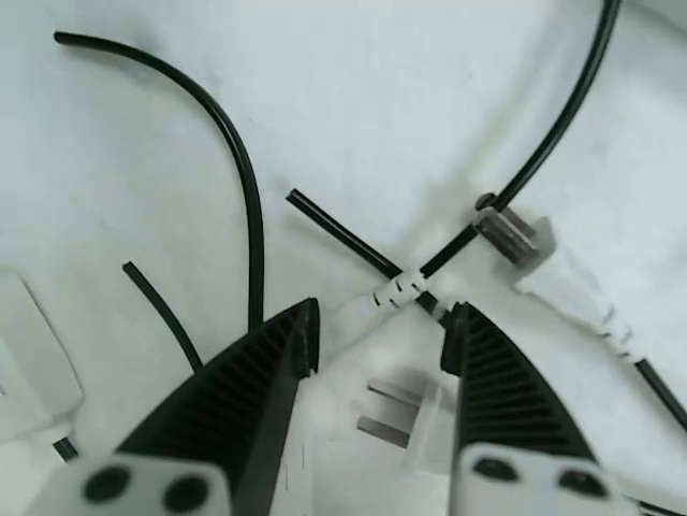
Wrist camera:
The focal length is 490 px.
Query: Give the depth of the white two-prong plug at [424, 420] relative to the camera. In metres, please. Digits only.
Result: 0.138
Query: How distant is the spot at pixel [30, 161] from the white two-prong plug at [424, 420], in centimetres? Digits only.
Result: 14.4
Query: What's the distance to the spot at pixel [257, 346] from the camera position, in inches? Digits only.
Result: 4.3
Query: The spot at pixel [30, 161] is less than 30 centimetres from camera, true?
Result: Yes
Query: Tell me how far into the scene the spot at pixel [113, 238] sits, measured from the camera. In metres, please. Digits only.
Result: 0.152
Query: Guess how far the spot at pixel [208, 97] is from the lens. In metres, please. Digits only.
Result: 0.136
